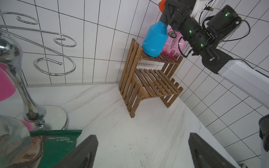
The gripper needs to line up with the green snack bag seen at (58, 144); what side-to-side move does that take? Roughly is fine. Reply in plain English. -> 23 cm left to line up with the green snack bag seen at (58, 144).
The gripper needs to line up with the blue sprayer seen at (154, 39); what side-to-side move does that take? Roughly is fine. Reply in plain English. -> 6 cm right to line up with the blue sprayer seen at (154, 39).
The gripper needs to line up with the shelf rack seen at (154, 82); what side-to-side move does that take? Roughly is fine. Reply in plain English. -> 8 cm right to line up with the shelf rack seen at (154, 82).
